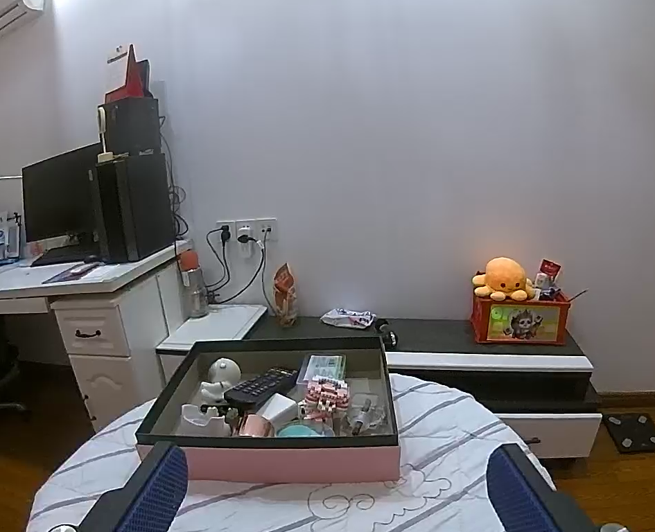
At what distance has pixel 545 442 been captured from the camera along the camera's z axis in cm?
118.9

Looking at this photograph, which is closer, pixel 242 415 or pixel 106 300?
pixel 242 415

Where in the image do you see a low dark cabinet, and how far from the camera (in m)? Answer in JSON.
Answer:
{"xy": [488, 352], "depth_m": 1.293}

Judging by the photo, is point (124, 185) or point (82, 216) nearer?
point (124, 185)

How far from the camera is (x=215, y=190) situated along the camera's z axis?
64.03 inches

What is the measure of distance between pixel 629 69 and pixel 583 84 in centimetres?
23.6

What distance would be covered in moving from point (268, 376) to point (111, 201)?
109.2cm

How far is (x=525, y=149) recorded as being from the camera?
139.3cm

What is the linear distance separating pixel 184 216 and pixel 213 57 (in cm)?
65.6

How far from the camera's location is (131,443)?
0.46 metres

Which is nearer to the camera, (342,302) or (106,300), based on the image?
(106,300)

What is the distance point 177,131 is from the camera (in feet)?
5.21

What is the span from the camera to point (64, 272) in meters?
1.37

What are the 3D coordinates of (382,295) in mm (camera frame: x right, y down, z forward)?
(208, 110, 1616)

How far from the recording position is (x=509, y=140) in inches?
54.99

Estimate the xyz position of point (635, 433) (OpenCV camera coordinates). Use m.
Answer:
(1.260, 0.625, 1.301)

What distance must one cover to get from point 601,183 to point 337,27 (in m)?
1.12

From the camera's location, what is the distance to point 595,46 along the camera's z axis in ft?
4.05
